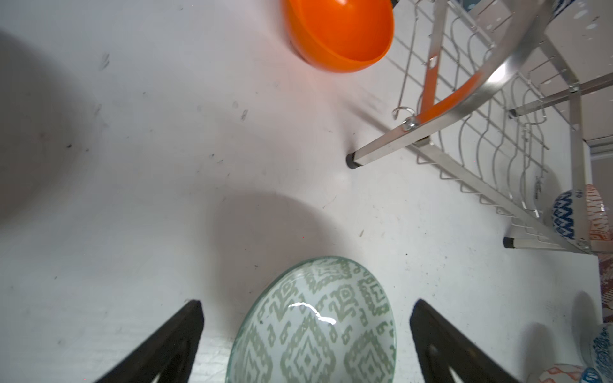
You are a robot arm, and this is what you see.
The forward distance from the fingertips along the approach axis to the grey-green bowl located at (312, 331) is 54 mm.
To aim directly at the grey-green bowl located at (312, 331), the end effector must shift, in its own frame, down.
